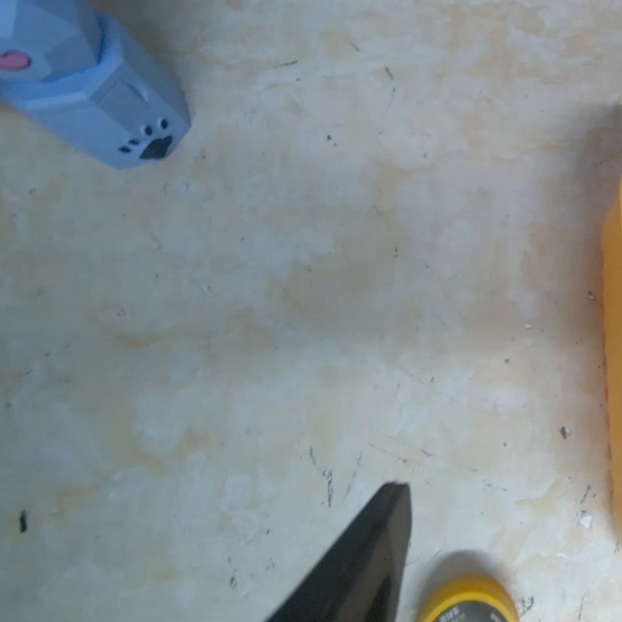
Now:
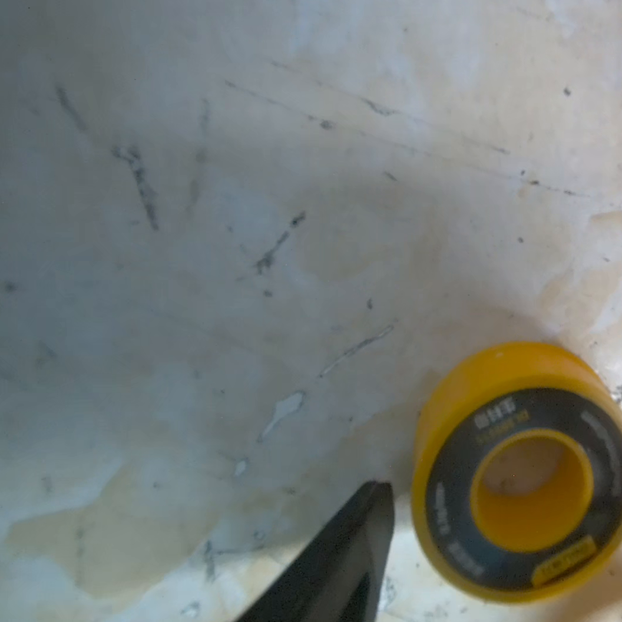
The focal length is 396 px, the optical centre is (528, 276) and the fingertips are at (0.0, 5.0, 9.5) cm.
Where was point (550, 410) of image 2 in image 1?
[475, 612]
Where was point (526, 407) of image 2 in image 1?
[464, 611]
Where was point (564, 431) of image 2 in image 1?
out of view
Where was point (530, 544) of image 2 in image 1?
out of view
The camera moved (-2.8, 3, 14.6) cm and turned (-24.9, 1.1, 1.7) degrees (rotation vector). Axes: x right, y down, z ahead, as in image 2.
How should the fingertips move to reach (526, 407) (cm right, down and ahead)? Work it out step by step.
In image 1: (464, 611)
Lens distortion: small, but non-square pixels can throw off triangulation
Depth by eye: about 8.7 cm
Right of the camera: about 0.0 cm
Down from the camera: about 2.7 cm
Offset = (right, down, depth) - fingertips = (0.0, 2.7, 8.7) - (0.0, 5.0, 9.5) = (0.0, -2.3, -0.8) cm
Between the fingers? no
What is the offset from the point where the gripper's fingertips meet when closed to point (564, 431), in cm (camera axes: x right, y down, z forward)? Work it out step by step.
In image 1: out of view, so can't triangulate
Depth by eye: about 8.9 cm
Right of the camera: about 0.8 cm
Down from the camera: about 3.3 cm
Offset = (right, down, depth) - fingertips = (0.8, 3.3, 8.9) - (0.0, 5.0, 9.5) = (0.8, -1.7, -0.6) cm
Between the fingers? no
